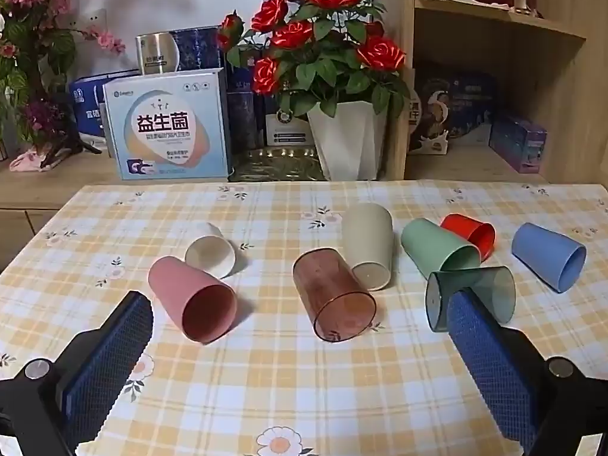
Prompt: what's the camera-frame offset from the pink cup at 182,302 to the pale blue box at 169,119 (left/right, up/down, forward/back)? [centimetres] Count right and down and forward as positive.
Response: [-16.4, -26.0, 41.7]

Prompt: In terms of width, is the brown cup at 341,308 smaller than 4 centimeters?
Response: No.

Prompt: Along the horizontal axis of the image, is the pale blue box at 169,119 left or right of the white pot at 348,141?
Response: left

Prompt: On screen, must the white pot at 348,141 move down or up to reach the pink cup at 182,302?
Response: down

Prompt: With the brown cup at 341,308 as the goal, is the required motion of the pink cup at 182,302 to the left or to the right in the image?
Response: right

Prompt: In this photo, would you say the brown cup at 341,308 is down or up from the white pot at 348,141?
Response: down

